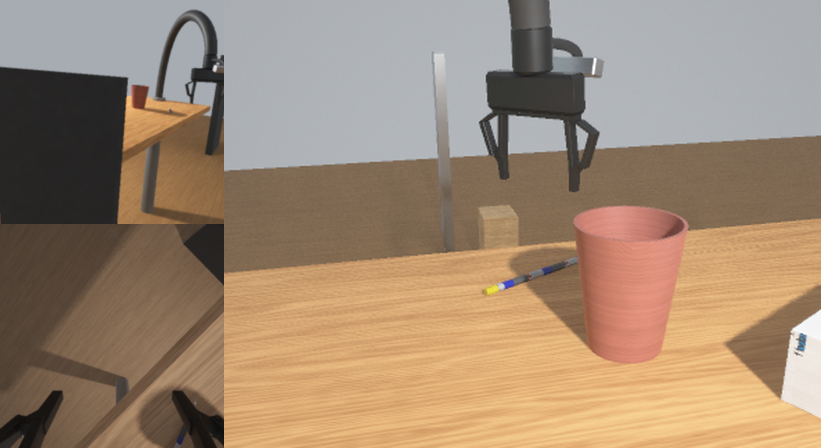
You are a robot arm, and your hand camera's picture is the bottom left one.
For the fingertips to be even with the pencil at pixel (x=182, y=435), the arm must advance 0.050 meters.
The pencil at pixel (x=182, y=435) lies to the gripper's right.
